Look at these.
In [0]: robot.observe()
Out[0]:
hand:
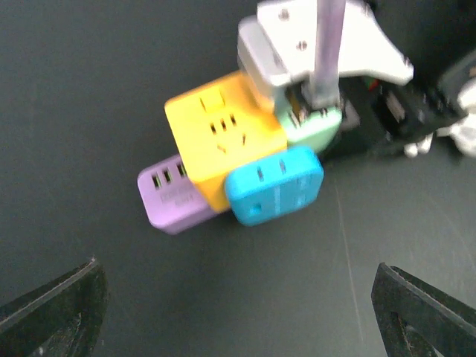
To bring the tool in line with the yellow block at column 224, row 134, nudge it left.
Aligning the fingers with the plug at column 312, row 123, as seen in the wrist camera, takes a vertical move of 3 cm up.
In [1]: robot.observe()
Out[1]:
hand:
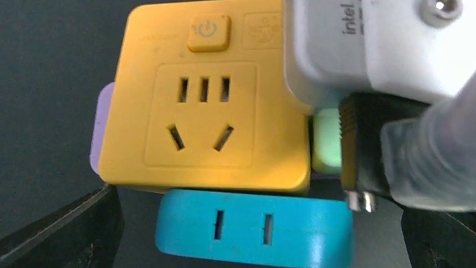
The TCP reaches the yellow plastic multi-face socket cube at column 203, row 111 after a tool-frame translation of 2 cm to the left, 3 cm up and 0 cm forward.
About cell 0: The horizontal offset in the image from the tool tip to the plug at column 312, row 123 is 4 cm to the right.
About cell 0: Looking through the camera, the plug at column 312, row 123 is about 16 cm away.
